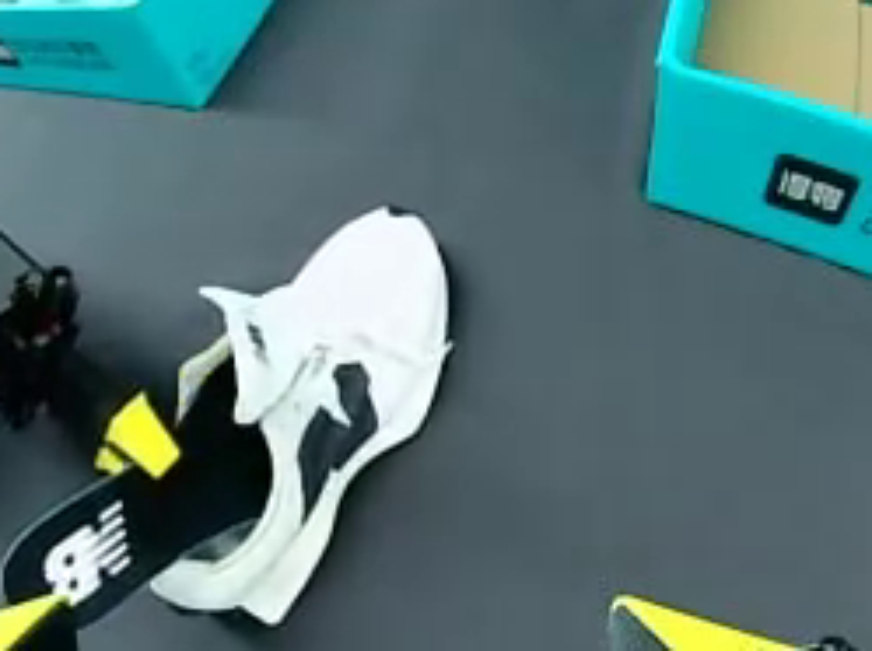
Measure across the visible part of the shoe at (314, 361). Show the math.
Physical size ≈ 26.0 cm
Edge pixels: (245, 611), (353, 223)
Size in the image = sqrt((353 - 245)^2 + (611 - 223)^2) = 403 px
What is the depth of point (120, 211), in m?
0.629
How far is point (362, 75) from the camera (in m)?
0.610
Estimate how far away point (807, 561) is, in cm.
36.8
